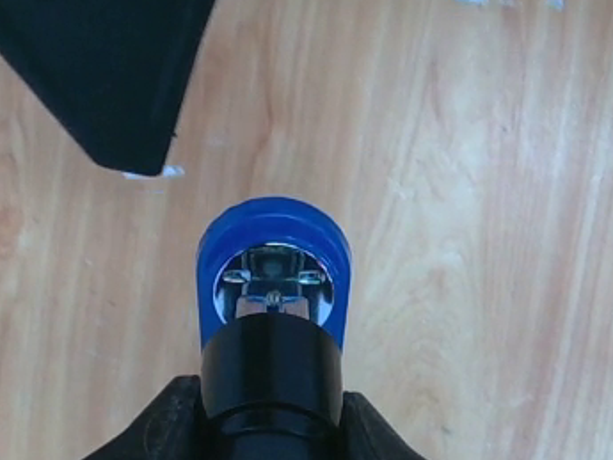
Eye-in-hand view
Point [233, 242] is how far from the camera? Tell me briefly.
Looks like 15.4 centimetres.
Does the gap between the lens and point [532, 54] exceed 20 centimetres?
yes
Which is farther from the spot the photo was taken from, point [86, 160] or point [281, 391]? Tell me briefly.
Looks like point [86, 160].
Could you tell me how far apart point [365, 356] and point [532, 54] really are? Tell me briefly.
roughly 13.4 centimetres
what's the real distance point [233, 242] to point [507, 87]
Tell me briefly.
About 16.6 centimetres, straight-line.
